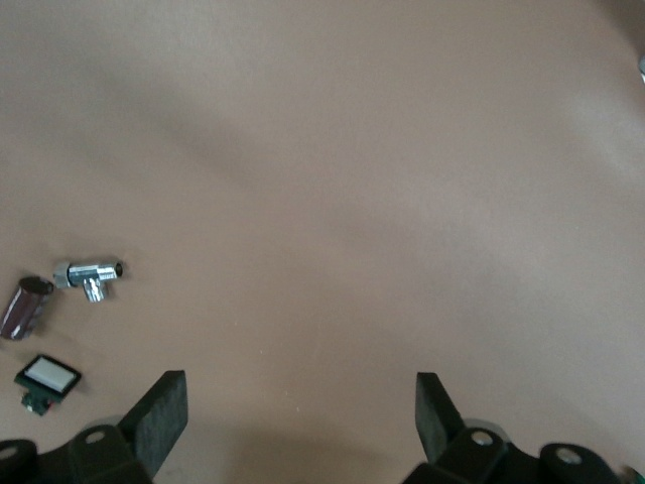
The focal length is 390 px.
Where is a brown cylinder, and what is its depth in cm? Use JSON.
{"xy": [25, 305], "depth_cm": 37.5}
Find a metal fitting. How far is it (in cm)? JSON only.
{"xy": [91, 276], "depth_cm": 37.3}
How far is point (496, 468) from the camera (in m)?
0.10
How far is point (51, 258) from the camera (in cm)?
38.6
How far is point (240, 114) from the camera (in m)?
0.35
